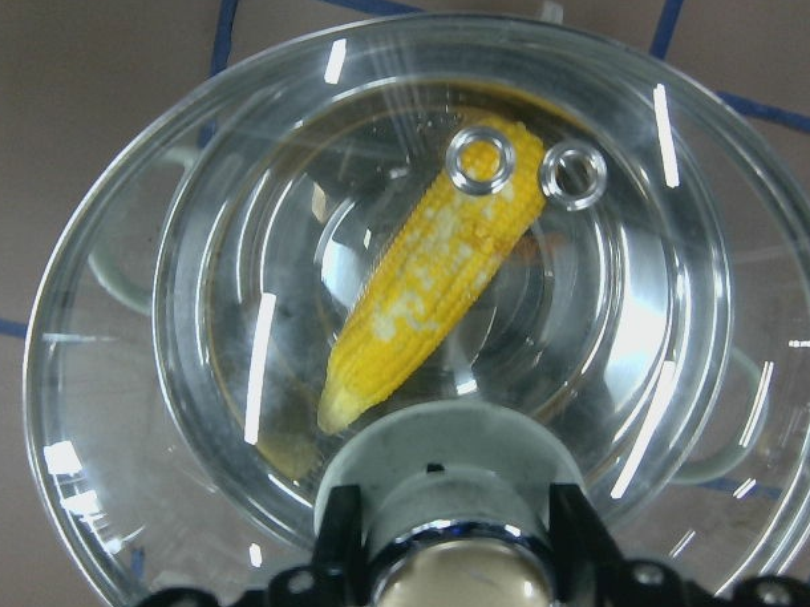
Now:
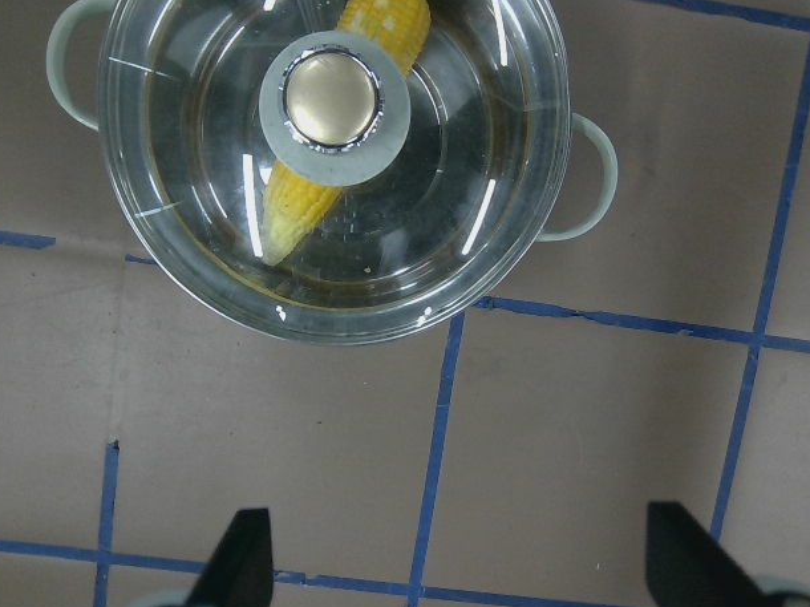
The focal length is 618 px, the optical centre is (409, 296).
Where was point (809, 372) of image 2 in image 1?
out of view
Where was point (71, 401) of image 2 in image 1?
hidden
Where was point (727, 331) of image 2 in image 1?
out of view
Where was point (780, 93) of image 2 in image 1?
out of view
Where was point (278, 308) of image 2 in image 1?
hidden
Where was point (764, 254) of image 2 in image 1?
out of view
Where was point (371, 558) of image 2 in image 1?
out of view
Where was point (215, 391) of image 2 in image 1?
hidden
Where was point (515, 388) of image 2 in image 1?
hidden
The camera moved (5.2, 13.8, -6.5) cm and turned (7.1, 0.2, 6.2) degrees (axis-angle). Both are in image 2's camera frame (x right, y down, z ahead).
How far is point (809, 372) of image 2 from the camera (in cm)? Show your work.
In image 1: out of view, so can't triangulate
Estimated depth ≈ 49.0 cm
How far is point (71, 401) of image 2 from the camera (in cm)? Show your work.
In image 1: hidden, so can't triangulate
Estimated depth ≈ 46.6 cm
